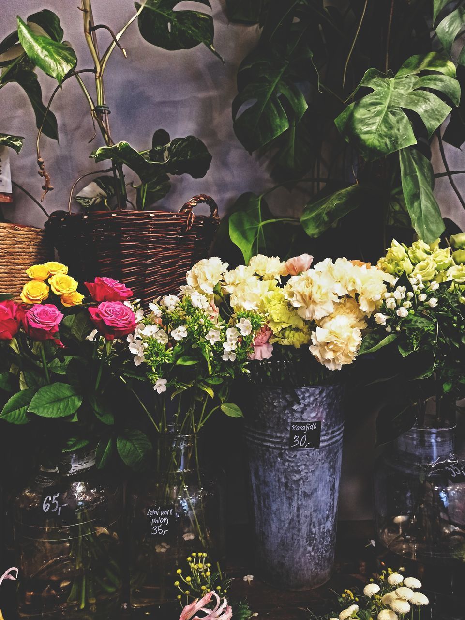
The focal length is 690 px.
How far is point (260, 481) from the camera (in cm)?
113.4
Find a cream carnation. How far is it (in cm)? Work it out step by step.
Location: (336, 343)
Opposite edges: (322, 364), (350, 320)
Size in the image = √((350 − 322)² + (364 − 320)²) = 52 px
Actual size ≈ 7.5 cm
Depth = focal length × actual size ÷ size in the image = 690 × 7.5 ÷ 52 = 99.5 cm
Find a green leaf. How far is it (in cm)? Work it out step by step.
Location: (391, 103)
Opposite edges: (347, 141), (454, 67)
Size in the image = √((454 − 347)² + (141 − 67)²) = 130 px
Actual size ≈ 20.8 cm
Depth = focal length × actual size ÷ size in the image = 690 × 20.8 ÷ 130 = 110.4 cm
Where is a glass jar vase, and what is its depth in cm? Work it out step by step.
Location: (172, 521)
Opposite edges: (152, 611), (191, 436)
Size in the image = √((191 − 152)² + (611 − 436)²) = 179 px
Actual size ≈ 27.9 cm
Depth = focal length × actual size ÷ size in the image = 690 × 27.9 ÷ 179 = 107.5 cm
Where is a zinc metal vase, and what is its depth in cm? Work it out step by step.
Location: (295, 481)
Opposite edges: (293, 589), (295, 388)
Size in the image = √((295 − 293)² + (589 − 388)²) = 201 px
Actual size ≈ 32.6 cm
Depth = focal length × actual size ÷ size in the image = 690 × 32.6 ÷ 201 = 111.9 cm
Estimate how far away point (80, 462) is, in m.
1.05
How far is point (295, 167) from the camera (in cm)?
138.8
